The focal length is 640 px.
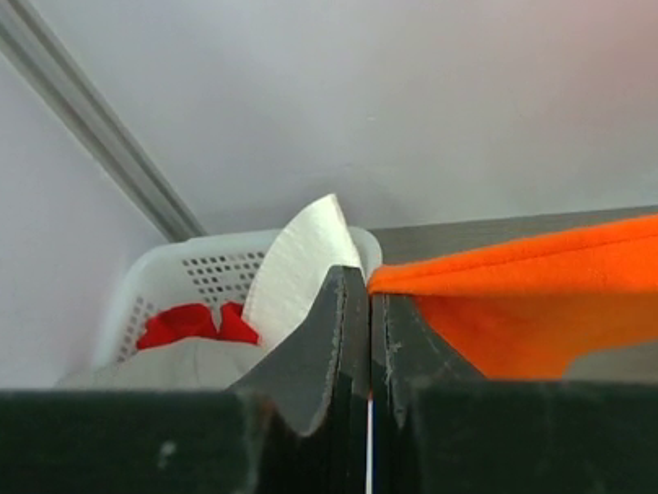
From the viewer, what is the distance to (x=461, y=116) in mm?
551

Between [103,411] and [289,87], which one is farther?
[289,87]

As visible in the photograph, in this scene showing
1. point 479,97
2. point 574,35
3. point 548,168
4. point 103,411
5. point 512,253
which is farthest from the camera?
point 548,168

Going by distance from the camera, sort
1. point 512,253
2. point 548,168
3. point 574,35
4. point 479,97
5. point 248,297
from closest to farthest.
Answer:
point 512,253 → point 574,35 → point 479,97 → point 548,168 → point 248,297

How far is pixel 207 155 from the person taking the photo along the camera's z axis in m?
0.63

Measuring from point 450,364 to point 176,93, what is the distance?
0.52 metres

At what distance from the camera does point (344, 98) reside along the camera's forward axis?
0.55m

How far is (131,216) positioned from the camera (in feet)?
2.18

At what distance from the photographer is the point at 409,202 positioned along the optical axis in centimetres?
66.4

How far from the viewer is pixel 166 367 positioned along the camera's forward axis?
52.6 cm

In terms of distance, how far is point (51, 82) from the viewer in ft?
1.76

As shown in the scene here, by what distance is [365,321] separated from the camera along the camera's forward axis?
11.1cm

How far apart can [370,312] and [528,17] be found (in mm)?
410

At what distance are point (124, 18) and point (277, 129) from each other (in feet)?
0.52

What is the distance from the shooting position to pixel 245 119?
0.58 meters

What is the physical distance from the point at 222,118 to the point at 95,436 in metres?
0.57

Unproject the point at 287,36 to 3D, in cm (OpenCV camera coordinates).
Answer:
(-3.2, -16.5, 49.7)

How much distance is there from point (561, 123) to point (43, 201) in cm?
44.6

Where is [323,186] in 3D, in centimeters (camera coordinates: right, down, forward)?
(-0.5, -6.2, 65.7)

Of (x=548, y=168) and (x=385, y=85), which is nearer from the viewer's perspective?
(x=385, y=85)

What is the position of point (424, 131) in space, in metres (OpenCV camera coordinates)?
(0.087, -0.105, 0.570)

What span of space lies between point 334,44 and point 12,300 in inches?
12.56
